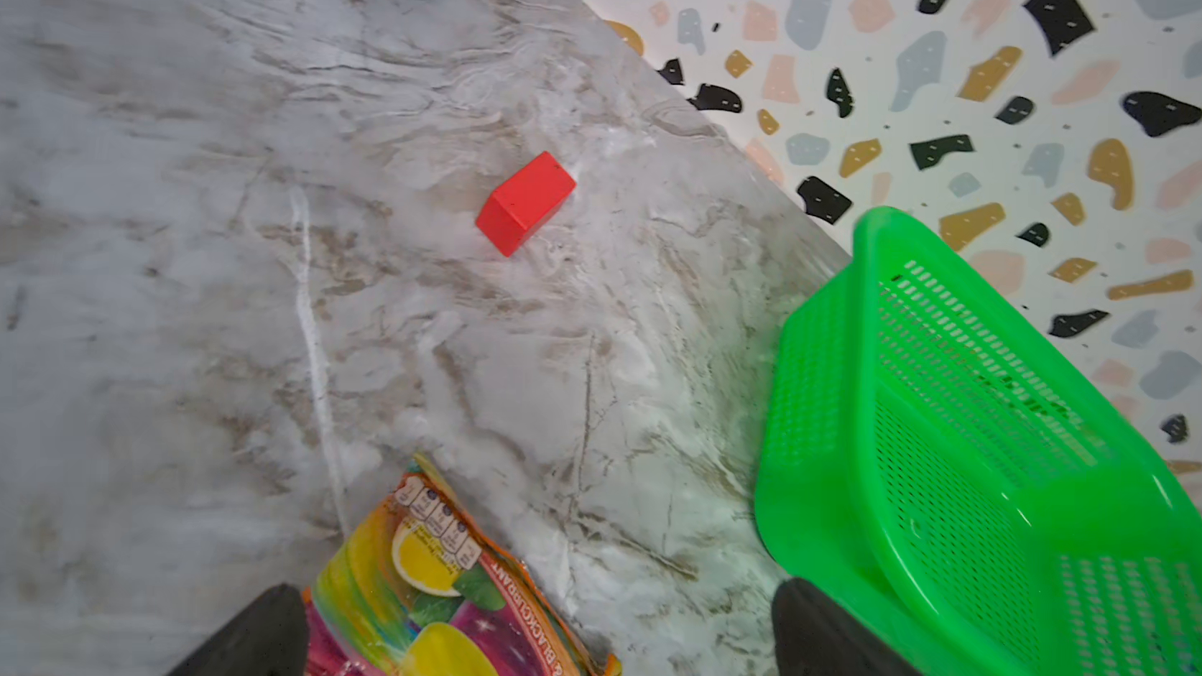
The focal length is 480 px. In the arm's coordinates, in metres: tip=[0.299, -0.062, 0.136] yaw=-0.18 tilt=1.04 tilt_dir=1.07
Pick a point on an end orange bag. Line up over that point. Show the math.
End orange bag: pixel (440, 667)
Spot straight below the gripper: (407, 608)
Error right in the image ~ 0.013 m
Error up in the image ~ -0.017 m
Image right, in the arm's axes = (cos(yaw), sin(yaw)) = (cos(-0.18), sin(-0.18)) = (0.984, -0.179)
Image up, in the arm's axes = (-sin(yaw), cos(yaw)) = (0.179, 0.984)
Move = error right * image right + error up * image up = 0.013 * (0.984, -0.179) + (-0.017) * (0.179, 0.984) = (0.010, -0.019) m
Target = tip + move = (0.299, -0.062) + (0.010, -0.019) = (0.309, -0.081) m
Distance to move = sqrt(0.010**2 + (-0.019)**2) = 0.021 m
Lined up before the move (within 0.02 m)? 0.021 >= 0.02, so no
